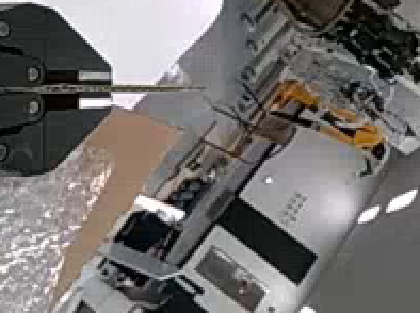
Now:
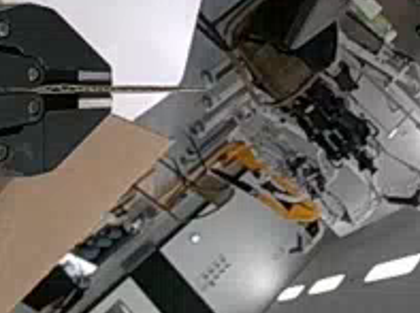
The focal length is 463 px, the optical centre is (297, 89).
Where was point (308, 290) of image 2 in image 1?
[385, 209]
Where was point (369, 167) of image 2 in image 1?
out of view
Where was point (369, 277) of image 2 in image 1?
out of view
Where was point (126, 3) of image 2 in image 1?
out of view
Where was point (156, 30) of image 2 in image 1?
out of view
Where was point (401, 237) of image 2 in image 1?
out of view
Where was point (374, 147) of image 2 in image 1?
out of view
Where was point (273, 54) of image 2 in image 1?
out of view
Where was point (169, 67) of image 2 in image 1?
out of view
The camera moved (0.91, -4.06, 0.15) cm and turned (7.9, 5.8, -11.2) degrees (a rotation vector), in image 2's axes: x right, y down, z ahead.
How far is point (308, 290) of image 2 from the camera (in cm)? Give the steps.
Same point in image 1: (385, 209)
Lens distortion: small
With the camera's turn undone = (385, 209) rotated by (-7.9, -5.8, 11.2) degrees = (308, 289)
Parallax in y = 289 − 290 = -1 px, too small to triangulate
Estimated depth ≈ 808.2 cm
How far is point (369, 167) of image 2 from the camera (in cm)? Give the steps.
Same point in image 1: out of view, so can't triangulate
Estimated depth ≈ 313.4 cm
